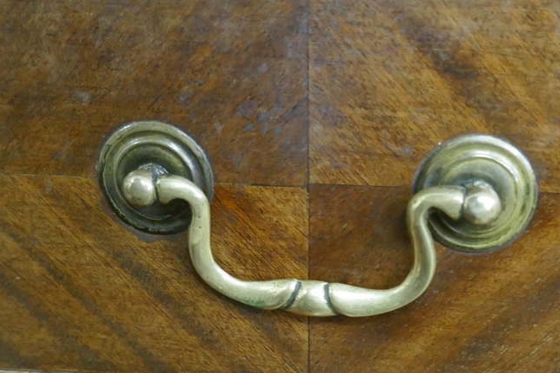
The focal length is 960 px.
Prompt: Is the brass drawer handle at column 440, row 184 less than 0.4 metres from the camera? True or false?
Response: true

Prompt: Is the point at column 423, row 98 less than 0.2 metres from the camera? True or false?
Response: false

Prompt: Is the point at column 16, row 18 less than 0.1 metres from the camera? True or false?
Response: false

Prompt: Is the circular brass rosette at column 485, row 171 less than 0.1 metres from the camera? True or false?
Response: false

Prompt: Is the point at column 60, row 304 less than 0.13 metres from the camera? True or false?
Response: false

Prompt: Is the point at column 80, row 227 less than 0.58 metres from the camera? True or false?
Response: true

